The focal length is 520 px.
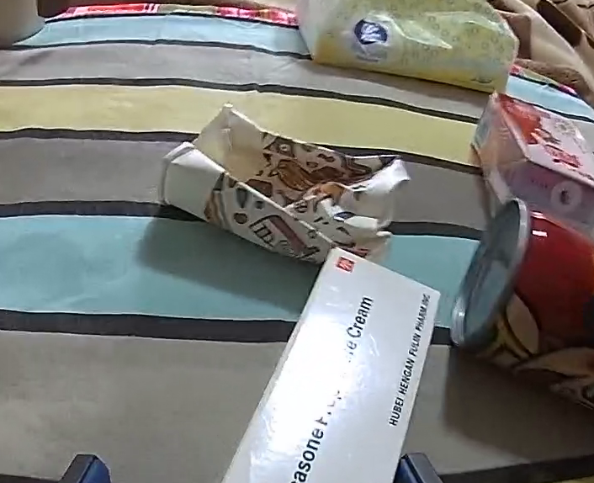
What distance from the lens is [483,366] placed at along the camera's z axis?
6.33 inches

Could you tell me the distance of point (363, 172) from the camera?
0.586 feet

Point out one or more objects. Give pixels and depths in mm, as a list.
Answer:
- crumpled paper wrapper (294, 192): 175 mm

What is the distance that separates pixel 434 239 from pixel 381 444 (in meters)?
0.11

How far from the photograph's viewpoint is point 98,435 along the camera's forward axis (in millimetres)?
118

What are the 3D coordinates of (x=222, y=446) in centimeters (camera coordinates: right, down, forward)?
(-1.9, 5.2, 12.4)

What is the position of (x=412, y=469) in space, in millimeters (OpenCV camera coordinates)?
(27, 50, 105)

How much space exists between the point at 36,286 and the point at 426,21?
27.6 cm

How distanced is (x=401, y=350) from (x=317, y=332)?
23 millimetres

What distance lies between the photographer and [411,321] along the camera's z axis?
13.8 cm

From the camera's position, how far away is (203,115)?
23.4 cm

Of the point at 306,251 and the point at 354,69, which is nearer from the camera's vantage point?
the point at 306,251

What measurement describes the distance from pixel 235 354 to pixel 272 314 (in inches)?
0.76

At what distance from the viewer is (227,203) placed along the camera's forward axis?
160 mm

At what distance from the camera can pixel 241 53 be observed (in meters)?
0.29

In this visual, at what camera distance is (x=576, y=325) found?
0.428ft

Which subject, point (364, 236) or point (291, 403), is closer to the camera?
point (291, 403)

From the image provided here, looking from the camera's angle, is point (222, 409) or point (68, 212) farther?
point (68, 212)
